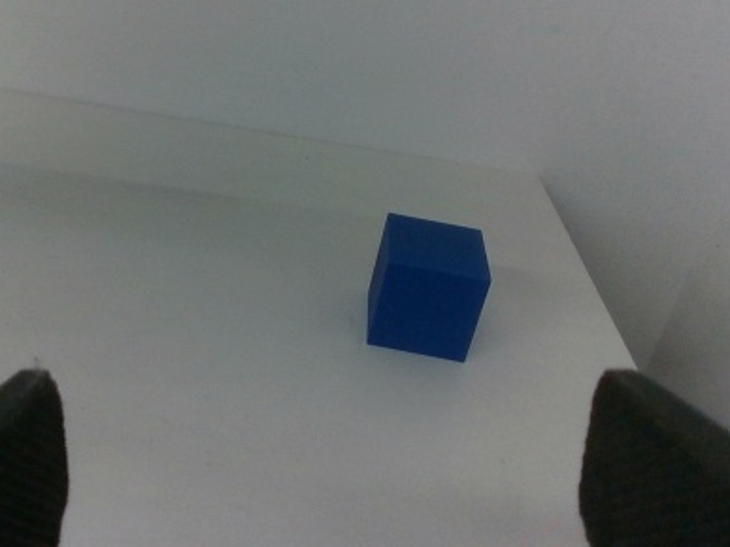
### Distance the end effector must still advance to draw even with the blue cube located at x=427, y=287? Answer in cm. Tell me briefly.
26.0 centimeters more.

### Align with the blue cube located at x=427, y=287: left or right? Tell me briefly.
Right, as far as I can tell.

